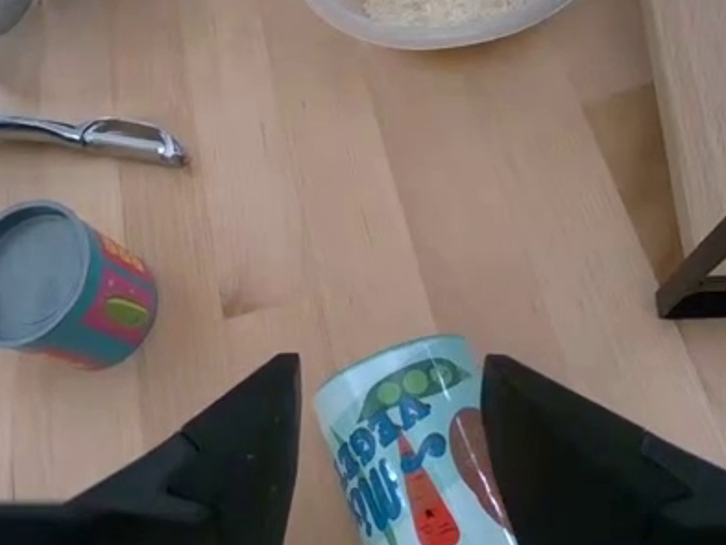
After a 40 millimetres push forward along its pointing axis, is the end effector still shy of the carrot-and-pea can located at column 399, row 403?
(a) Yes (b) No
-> a
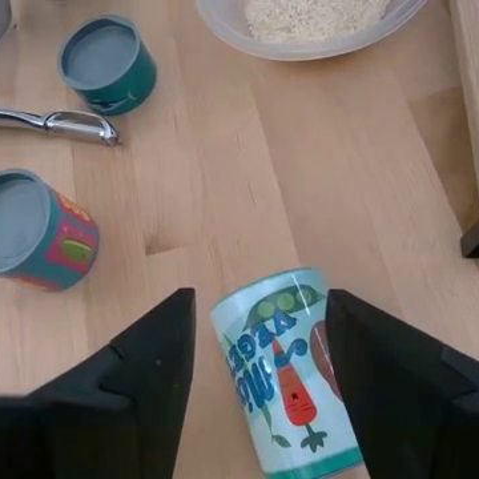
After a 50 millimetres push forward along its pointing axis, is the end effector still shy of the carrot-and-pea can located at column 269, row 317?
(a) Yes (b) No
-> a
